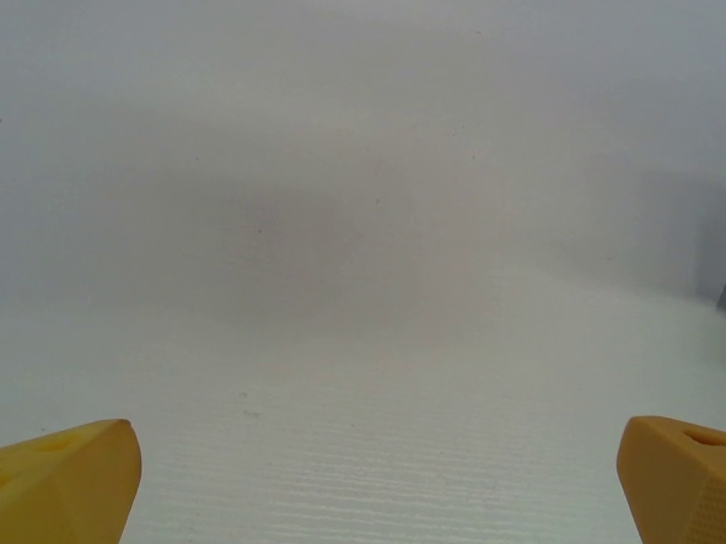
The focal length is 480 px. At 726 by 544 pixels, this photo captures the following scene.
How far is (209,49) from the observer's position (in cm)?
25.9

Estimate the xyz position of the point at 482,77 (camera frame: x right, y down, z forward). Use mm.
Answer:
(73, -119, 291)

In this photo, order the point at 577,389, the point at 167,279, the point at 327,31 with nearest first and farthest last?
the point at 167,279 → the point at 577,389 → the point at 327,31

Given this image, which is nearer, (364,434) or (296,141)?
(364,434)

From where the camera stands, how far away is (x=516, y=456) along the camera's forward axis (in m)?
0.231

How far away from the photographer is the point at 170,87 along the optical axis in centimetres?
24.8

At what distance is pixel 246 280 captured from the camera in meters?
0.231

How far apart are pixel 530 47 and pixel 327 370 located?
0.790ft

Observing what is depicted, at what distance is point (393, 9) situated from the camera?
291 millimetres

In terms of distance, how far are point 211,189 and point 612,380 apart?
9.06 inches

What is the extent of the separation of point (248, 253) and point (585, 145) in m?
0.212

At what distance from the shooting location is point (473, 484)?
0.223 metres

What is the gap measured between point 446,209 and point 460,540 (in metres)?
0.161

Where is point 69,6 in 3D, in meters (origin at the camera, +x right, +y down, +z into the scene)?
(-0.152, -0.137, 0.247)

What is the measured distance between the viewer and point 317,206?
0.248 m

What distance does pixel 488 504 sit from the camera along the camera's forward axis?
8.72 inches

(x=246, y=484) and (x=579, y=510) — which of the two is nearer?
(x=246, y=484)

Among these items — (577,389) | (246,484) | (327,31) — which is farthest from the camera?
(327,31)

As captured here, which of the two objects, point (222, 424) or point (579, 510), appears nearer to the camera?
point (222, 424)

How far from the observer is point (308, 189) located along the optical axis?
250 millimetres

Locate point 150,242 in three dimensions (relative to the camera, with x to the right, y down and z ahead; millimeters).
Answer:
(-100, -14, 227)

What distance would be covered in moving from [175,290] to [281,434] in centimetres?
8.2

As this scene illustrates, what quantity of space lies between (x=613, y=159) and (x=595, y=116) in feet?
0.100
